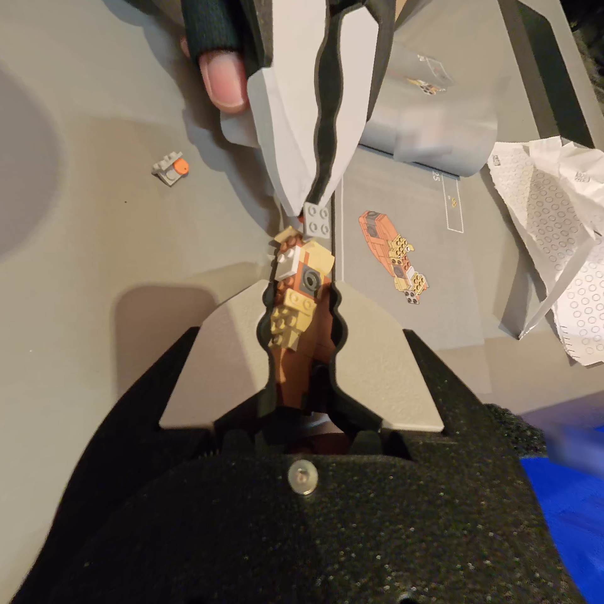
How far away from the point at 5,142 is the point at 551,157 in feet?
1.393

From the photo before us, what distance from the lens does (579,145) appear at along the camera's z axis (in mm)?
341

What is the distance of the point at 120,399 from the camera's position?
0.067 metres

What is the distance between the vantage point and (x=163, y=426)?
0.203ft

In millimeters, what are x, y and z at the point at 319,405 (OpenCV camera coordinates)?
(8, 49, 119)

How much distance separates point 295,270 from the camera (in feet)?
0.428

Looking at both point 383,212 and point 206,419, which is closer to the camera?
point 206,419

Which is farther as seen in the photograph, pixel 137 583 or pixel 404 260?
pixel 404 260

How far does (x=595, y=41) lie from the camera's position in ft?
10.010

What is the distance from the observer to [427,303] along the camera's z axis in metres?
0.186

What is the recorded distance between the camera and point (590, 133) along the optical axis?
1.190 feet

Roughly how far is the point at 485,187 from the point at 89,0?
332 millimetres

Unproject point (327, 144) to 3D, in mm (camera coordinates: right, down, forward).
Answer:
(12, -76, 123)

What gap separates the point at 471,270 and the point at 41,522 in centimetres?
28.9

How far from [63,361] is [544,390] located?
0.323 m

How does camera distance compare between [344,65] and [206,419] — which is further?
[344,65]

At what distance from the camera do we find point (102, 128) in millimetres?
142

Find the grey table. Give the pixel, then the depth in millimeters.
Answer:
(98, 260), 126 millimeters
